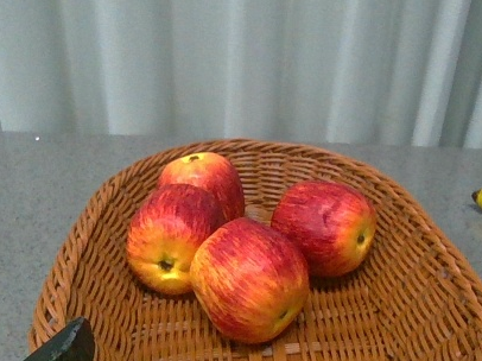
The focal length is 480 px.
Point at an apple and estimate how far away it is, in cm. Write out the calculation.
Pixel: (248, 272)
Edges: (207, 238), (290, 320)
Apparent size = √((290 − 207)² + (320 − 238)²) = 117 px
Physical size ≈ 6.7 cm
Distance from the camera = focal length × physical size / apparent size = 480 × 6.7 / 117 = 27.5 cm
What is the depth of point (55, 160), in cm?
57.2
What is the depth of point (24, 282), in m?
0.359
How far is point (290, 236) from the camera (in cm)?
31.8
